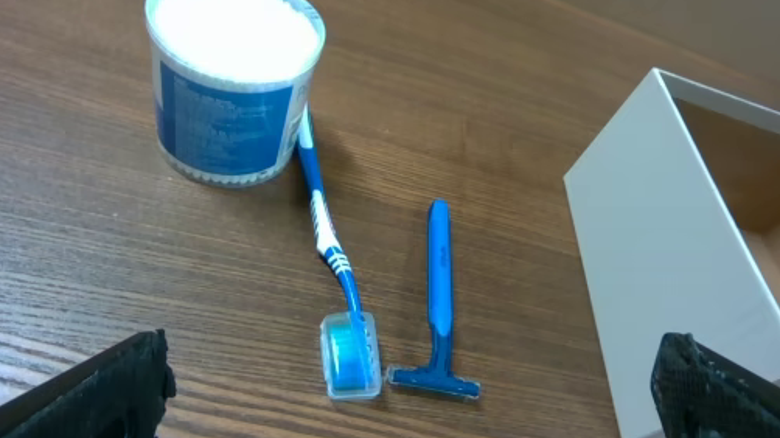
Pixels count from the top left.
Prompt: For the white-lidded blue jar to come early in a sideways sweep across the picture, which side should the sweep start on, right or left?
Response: Left

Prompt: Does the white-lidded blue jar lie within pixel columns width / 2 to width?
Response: No

